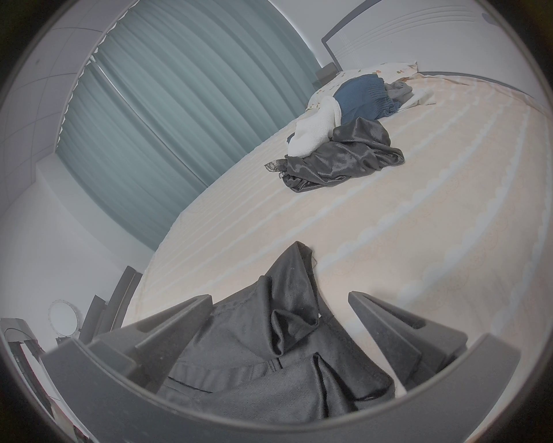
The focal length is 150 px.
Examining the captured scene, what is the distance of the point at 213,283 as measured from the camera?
0.881 ft

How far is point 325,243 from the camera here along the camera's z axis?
18.4 centimetres

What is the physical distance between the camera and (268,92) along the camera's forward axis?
3.652ft

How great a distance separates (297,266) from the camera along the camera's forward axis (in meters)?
0.160

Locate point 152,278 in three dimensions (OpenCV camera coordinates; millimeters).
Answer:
(-613, 279, 586)

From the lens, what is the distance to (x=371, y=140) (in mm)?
195

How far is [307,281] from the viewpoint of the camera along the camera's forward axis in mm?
147

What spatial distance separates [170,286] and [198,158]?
4.655ft

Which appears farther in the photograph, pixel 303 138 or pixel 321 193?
pixel 303 138

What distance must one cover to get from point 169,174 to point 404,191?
1.938m

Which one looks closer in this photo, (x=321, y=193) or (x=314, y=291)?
(x=314, y=291)

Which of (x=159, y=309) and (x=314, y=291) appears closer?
(x=314, y=291)

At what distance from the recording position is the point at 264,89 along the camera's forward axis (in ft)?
3.592

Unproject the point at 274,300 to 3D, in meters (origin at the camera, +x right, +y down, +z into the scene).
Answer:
(-0.002, 0.085, 0.152)

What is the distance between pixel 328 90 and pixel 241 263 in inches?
38.84

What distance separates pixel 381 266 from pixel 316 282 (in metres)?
0.070

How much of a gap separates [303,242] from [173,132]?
67.95 inches

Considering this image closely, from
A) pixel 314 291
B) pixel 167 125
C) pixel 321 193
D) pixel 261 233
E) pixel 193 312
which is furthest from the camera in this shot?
pixel 167 125

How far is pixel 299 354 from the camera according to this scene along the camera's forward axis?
0.356ft

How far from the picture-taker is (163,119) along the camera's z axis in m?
1.087

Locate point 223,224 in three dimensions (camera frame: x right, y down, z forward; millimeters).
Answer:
(-155, 9, 428)

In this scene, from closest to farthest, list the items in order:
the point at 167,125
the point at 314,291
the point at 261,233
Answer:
1. the point at 314,291
2. the point at 261,233
3. the point at 167,125

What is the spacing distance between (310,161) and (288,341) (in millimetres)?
283
